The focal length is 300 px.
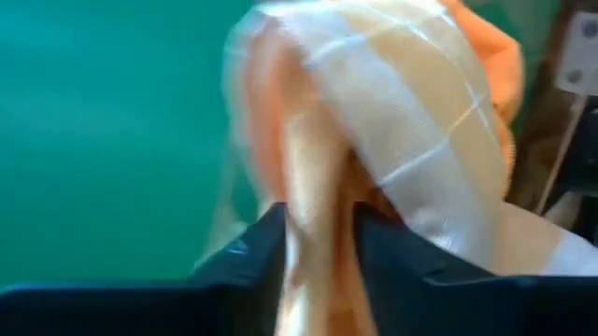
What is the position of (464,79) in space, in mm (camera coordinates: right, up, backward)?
(60, 32, -109)

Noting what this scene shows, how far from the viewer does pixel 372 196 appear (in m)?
0.102

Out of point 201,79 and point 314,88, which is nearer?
point 314,88

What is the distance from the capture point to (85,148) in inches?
10.66

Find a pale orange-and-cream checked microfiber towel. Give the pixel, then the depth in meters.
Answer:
(410, 121), 0.093 meters

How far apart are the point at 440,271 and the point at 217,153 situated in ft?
0.727

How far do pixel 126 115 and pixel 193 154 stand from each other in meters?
0.068

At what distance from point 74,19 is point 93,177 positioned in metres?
0.136

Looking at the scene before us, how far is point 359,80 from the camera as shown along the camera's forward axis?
0.092 meters

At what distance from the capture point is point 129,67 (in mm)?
254

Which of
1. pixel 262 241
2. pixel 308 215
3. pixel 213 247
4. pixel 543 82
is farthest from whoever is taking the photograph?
pixel 213 247

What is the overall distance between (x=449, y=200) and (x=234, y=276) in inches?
2.80

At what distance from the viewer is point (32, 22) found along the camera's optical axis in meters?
0.258

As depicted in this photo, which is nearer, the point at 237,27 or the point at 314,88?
the point at 314,88

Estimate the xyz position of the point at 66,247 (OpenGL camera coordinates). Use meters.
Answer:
(-0.223, -0.077, -0.290)

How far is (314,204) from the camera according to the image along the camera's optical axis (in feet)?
0.310

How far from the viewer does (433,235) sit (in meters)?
0.095

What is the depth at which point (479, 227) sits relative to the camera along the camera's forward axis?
0.101 m
